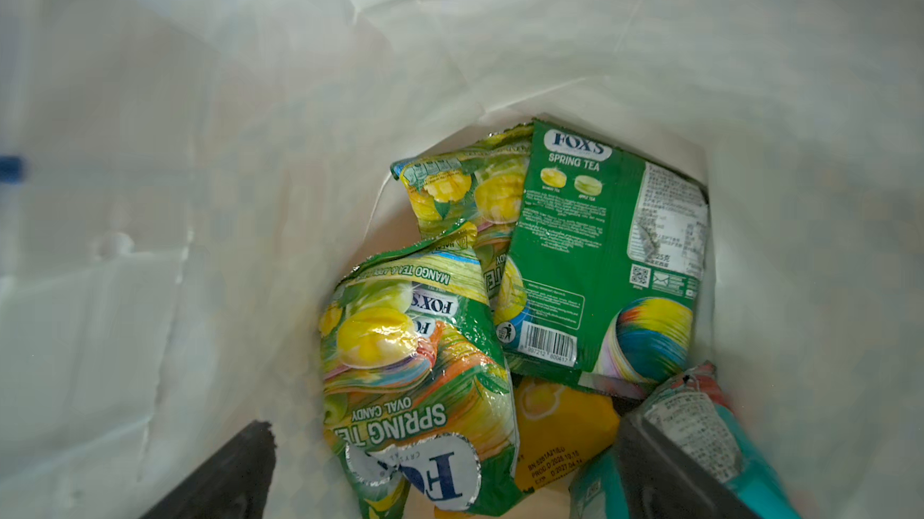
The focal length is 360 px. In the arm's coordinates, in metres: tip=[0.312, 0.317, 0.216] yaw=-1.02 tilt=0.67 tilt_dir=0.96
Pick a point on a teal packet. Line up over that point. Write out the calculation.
Teal packet: at (693, 427)
Spot straight below the gripper: (501, 355)
Gap right in the image ~ 0.093 m
Gap up in the image ~ -0.028 m
Image right, in the arm's axes = (cos(yaw), sin(yaw)) = (cos(-1.02), sin(-1.02)) = (0.523, -0.852)
Image up, in the arm's axes = (-sin(yaw), cos(yaw)) = (0.852, 0.523)
Move = gap right * image right + gap up * image up = 0.093 * (0.523, -0.852) + (-0.028) * (0.852, 0.523) = (0.025, -0.094) m
Target = tip + move = (0.312, 0.317) + (0.025, -0.094) = (0.337, 0.223) m
Length of the move = sqrt(0.025**2 + (-0.094)**2) = 0.097 m
Lined up to begin with (within 0.02 m)? 0.097 >= 0.02, so no
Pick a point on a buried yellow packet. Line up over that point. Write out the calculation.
Buried yellow packet: at (560, 427)
Spot straight below the gripper: (501, 355)
Gap right in the image ~ 0.031 m
Gap up in the image ~ -0.044 m
Image right, in the arm's axes = (cos(yaw), sin(yaw)) = (cos(-1.02), sin(-1.02)) = (0.523, -0.852)
Image up, in the arm's axes = (-sin(yaw), cos(yaw)) = (0.852, 0.523)
Move = gap right * image right + gap up * image up = 0.031 * (0.523, -0.852) + (-0.044) * (0.852, 0.523) = (-0.021, -0.049) m
Target = tip + move = (0.312, 0.317) + (-0.021, -0.049) = (0.291, 0.268) m
Length of the move = sqrt((-0.021)**2 + (-0.049)**2) = 0.053 m
Lined up to begin with (within 0.02 m)? 0.053 >= 0.02, so no
